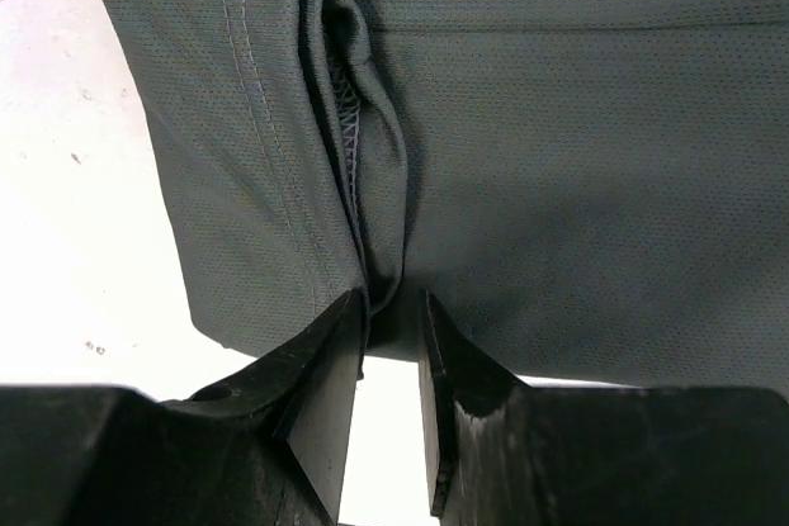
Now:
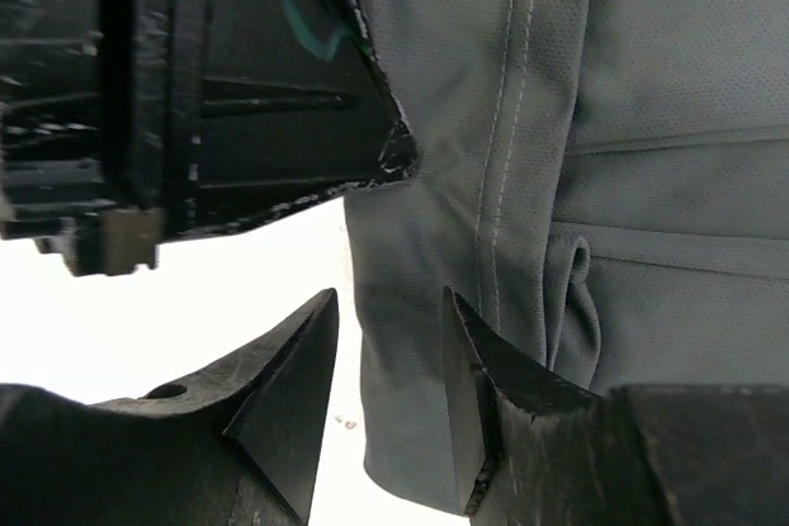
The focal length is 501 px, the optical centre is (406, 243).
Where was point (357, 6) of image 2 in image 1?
moved
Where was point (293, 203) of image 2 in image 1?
moved
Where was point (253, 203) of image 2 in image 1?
moved
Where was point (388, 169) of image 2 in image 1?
moved
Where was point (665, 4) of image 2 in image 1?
out of view
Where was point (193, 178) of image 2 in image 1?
moved
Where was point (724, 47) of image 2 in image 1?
out of view
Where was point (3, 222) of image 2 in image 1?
moved
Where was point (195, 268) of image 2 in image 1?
out of view
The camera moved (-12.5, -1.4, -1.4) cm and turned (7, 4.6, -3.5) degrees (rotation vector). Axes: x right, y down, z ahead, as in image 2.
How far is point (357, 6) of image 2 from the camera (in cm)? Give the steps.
Same point in image 1: it moved, so can't triangulate
Depth ≈ 10.3 cm
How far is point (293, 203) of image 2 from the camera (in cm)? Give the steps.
Same point in image 1: it moved, so can't triangulate
Depth ≈ 10.8 cm
